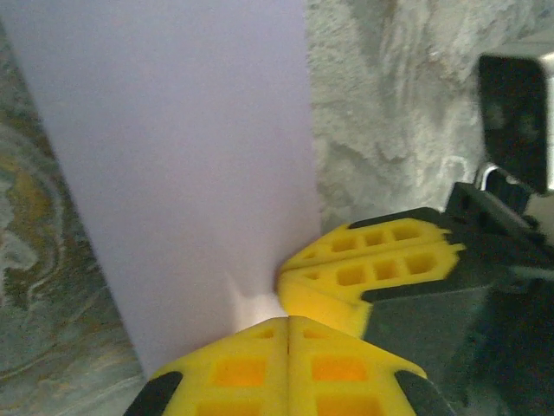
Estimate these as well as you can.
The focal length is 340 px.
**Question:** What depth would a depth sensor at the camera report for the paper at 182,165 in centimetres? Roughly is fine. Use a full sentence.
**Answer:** The depth of the paper at 182,165 is 9cm.

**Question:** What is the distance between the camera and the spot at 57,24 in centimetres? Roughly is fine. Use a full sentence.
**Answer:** As far as I can tell, the spot at 57,24 is 6cm from the camera.

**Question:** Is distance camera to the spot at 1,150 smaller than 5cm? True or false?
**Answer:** false

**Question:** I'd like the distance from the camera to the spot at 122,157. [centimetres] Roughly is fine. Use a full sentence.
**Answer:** The camera is separated from the spot at 122,157 by 8cm.

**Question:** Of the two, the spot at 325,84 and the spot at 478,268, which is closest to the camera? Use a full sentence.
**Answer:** Out of the spot at 325,84 and the spot at 478,268, closest to the camera is the spot at 478,268.

